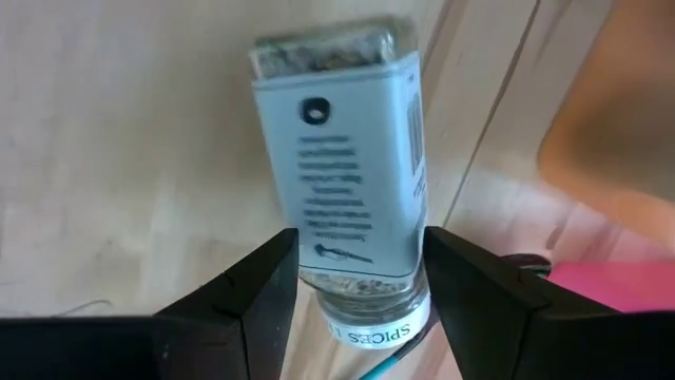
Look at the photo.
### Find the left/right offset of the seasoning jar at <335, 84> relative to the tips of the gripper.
1.1 cm left.

